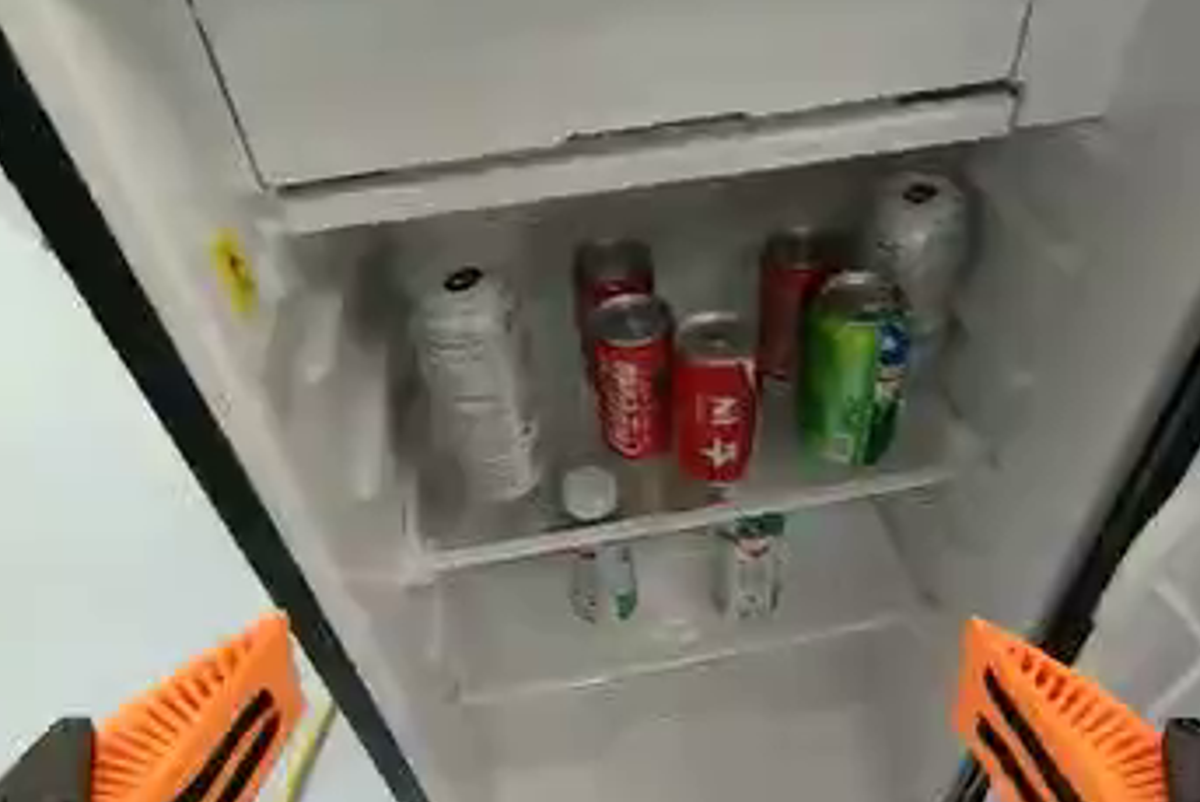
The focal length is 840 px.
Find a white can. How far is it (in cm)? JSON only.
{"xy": [467, 320], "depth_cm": 46.2}
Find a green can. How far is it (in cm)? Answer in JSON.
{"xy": [855, 320], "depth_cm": 48.7}
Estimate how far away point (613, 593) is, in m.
0.67
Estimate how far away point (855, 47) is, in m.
0.35
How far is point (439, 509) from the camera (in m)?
0.57
